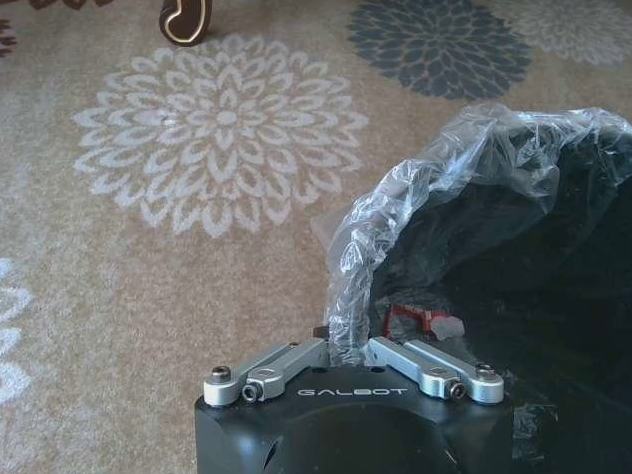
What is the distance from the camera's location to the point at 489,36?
821mm

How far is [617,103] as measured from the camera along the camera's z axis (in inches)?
29.17

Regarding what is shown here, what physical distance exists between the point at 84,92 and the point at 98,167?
16.6cm

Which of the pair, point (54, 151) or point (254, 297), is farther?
point (54, 151)

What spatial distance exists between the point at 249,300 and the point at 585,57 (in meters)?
0.846

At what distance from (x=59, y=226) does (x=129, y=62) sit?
13.30 inches

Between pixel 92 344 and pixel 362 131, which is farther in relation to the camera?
pixel 362 131

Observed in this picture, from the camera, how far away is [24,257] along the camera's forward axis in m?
0.485

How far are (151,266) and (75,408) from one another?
17.2cm

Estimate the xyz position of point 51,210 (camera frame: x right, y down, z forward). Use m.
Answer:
(-0.350, -0.034, 0.521)

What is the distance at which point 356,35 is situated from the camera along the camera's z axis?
782 millimetres

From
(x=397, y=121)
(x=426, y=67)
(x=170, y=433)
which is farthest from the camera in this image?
(x=426, y=67)

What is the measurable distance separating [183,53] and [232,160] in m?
0.270

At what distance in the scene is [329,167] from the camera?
0.601 metres

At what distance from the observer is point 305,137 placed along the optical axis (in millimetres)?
629

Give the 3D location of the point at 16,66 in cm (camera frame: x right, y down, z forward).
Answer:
(-49.4, -28.1, 65.4)

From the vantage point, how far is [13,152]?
0.564m

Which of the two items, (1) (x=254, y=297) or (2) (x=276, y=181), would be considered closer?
(1) (x=254, y=297)

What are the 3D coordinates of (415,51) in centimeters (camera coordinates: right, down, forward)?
(19.4, -36.3, 77.1)

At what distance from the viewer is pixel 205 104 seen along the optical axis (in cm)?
64.8

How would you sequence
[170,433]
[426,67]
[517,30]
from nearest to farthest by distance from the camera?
[170,433], [426,67], [517,30]

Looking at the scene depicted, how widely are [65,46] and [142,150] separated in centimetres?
29.2

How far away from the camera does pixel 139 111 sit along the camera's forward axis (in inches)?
24.69
